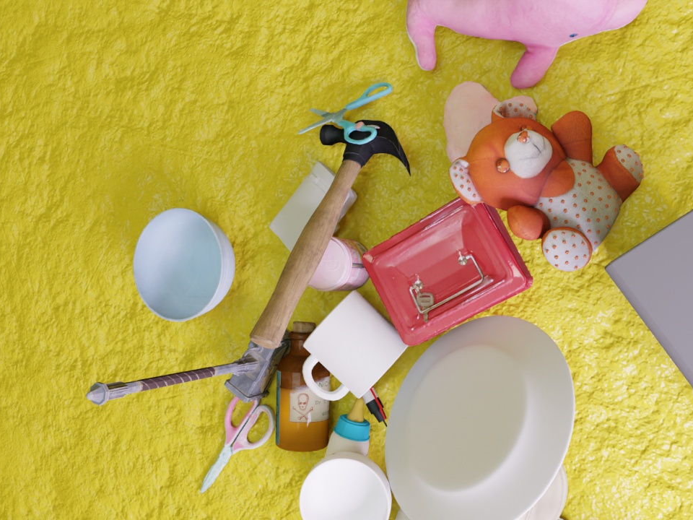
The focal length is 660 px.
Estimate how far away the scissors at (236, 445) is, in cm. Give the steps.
Edges: (235, 396), (204, 491)
Actual span parallel to the image plane ≈ 13.7 cm
Span in the image = √((235 - 204)² + (491 - 396)²) = 100 px
Distance from the camera = focal length · actual span / span in the image = 660 · 13.7 / 100 = 90.4 cm
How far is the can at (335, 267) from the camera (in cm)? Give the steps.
Edges: (311, 277), (368, 277)
Actual span parallel to the image plane ≈ 7.1 cm
Span in the image = 368 - 311 = 57 px
Distance from the camera = focal length · actual span / span in the image = 660 · 7.1 / 57 = 82.2 cm
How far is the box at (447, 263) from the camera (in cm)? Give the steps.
Edges: (380, 298), (508, 233)
Actual span parallel to the image plane ≈ 16.3 cm
Span in the image = √((508 - 380)² + (298 - 233)²) = 144 px
Distance from the camera = focal length · actual span / span in the image = 660 · 16.3 / 144 = 74.7 cm
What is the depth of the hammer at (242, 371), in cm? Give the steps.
Edges: (86, 398), (290, 344)
Actual span parallel to the image plane ≈ 23.8 cm
Span in the image = √((290 - 86)² + (398 - 344)²) = 211 px
Distance from the camera = focal length · actual span / span in the image = 660 · 23.8 / 211 = 74.4 cm
